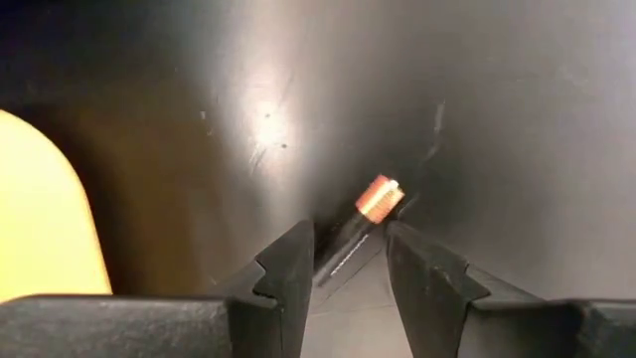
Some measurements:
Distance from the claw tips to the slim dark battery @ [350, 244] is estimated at 0.7 cm.
